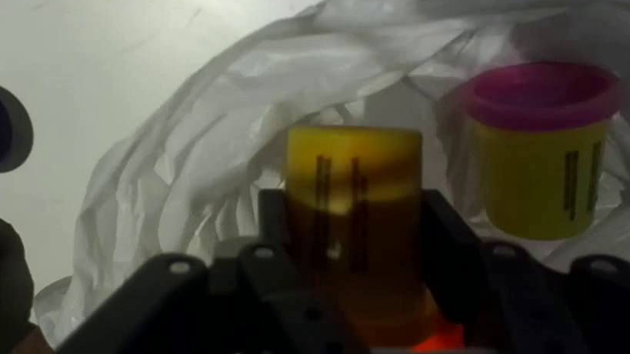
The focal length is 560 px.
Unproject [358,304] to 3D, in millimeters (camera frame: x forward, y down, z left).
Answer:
(158, 35, -11)

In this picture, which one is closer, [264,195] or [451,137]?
[264,195]

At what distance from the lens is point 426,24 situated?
0.167 m

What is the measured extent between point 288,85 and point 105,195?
7.9 cm

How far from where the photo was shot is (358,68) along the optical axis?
17.7 centimetres

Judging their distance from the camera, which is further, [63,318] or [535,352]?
[63,318]

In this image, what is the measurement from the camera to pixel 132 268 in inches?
8.38

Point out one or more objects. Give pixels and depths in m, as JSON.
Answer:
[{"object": "pink-lidded tub", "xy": [545, 171], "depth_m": 0.205}, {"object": "yellow tub", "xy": [352, 164], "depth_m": 0.158}]

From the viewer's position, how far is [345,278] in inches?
6.26

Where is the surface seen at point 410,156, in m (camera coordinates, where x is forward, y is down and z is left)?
(0.163, -0.006, -0.026)

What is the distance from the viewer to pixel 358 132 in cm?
16.0

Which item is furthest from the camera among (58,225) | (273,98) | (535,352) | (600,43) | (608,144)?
(58,225)

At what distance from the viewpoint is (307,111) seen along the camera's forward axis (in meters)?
0.192

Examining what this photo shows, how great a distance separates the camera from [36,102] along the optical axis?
256 millimetres

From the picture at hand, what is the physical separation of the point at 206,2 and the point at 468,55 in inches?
4.28

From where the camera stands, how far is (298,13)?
0.234 metres

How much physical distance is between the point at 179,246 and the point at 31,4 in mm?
130

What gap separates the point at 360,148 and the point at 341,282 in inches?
1.47
